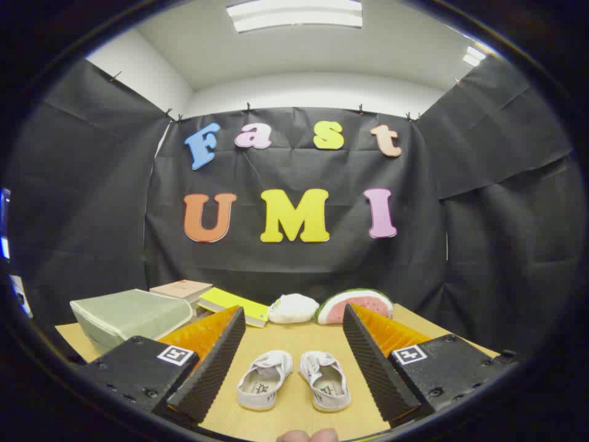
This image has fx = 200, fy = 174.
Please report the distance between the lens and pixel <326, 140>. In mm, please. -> ~1084 millimeters
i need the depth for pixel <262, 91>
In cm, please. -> ~133.3 centimeters
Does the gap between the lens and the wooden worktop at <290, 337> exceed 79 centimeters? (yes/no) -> no
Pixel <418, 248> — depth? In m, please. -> ~0.915 meters
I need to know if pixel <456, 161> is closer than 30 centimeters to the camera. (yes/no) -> no
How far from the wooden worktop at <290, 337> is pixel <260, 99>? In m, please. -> ~1.760 meters
